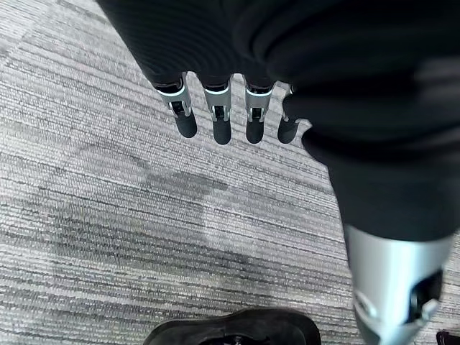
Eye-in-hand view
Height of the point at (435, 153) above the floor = 29.0 centimeters
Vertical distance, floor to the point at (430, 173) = 28.7 centimeters
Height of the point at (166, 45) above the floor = 25.5 centimeters
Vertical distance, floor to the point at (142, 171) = 0.0 centimeters
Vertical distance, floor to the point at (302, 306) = 0.0 centimeters
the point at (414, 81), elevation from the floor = 29.5 centimeters
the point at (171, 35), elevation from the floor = 26.1 centimeters
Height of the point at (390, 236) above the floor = 27.1 centimeters
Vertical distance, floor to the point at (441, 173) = 28.8 centimeters
